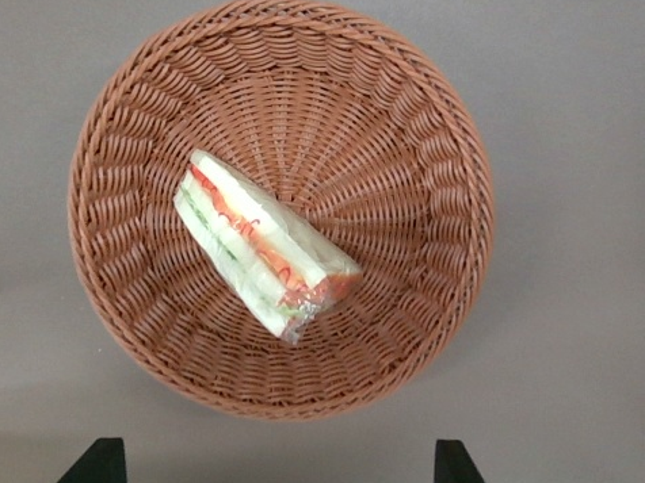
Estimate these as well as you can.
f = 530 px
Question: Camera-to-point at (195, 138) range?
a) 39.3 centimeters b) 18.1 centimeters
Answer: a

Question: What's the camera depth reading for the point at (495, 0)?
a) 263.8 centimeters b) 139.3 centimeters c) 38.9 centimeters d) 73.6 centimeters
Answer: c

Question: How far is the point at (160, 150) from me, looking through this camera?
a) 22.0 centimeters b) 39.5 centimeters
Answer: b

